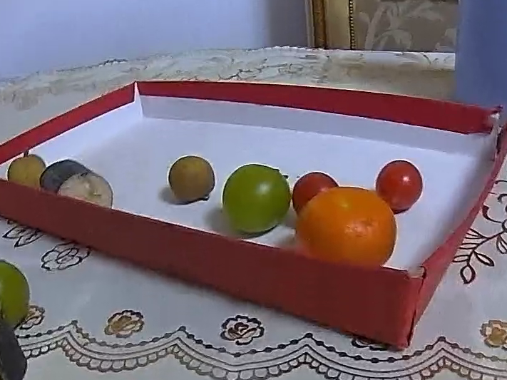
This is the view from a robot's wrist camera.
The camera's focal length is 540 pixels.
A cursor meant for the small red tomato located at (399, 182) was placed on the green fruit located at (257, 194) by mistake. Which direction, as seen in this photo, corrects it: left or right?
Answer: Right
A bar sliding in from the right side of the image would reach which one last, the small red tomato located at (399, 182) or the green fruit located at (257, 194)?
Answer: The green fruit
